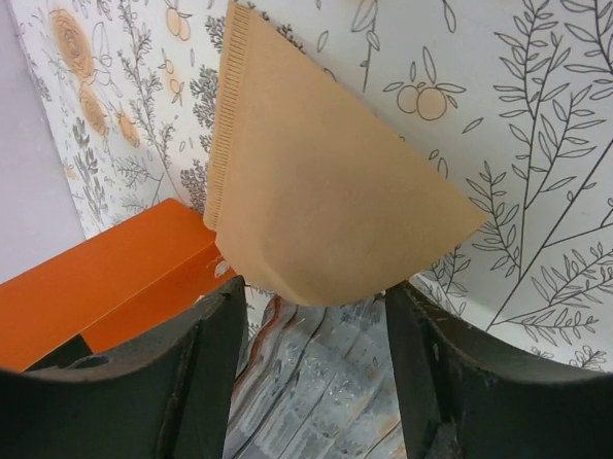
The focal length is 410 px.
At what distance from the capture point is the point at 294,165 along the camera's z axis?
14.6 centimetres

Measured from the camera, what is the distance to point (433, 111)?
123 millimetres

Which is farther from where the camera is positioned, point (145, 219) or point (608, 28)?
point (145, 219)

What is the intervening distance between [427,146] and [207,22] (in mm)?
103

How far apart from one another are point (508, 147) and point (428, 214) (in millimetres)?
31

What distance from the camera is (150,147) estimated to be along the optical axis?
241 mm

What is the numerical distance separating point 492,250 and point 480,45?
2.54 inches

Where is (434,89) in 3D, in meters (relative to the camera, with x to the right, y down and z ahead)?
(0.038, -0.042, 0.119)

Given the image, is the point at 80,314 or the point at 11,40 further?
the point at 11,40

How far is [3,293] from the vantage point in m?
0.187

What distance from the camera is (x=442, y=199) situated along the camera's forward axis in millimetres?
127

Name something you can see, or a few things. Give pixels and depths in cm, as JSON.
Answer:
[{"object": "brown paper coffee filter", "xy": [314, 181], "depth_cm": 14.3}]

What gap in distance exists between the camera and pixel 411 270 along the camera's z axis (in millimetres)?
138

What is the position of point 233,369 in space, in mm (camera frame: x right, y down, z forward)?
(-22, 43, 124)

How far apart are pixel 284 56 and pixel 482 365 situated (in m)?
0.117

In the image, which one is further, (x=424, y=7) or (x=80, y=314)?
(x=80, y=314)

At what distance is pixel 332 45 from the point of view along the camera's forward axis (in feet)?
0.438

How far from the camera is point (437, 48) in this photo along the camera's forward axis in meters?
0.113
